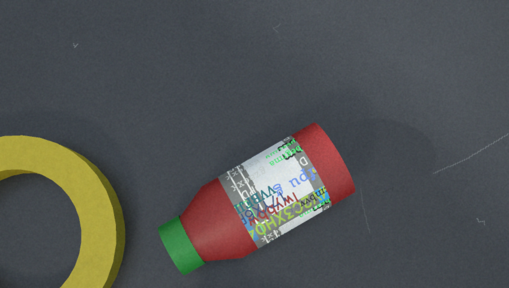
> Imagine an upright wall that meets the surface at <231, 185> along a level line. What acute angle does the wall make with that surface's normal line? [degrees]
37°.
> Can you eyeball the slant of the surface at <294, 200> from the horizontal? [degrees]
27°.
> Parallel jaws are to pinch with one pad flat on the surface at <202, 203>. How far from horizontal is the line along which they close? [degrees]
45°.
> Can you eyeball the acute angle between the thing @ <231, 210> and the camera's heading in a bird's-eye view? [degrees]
61°.
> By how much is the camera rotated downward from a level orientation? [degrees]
82°.
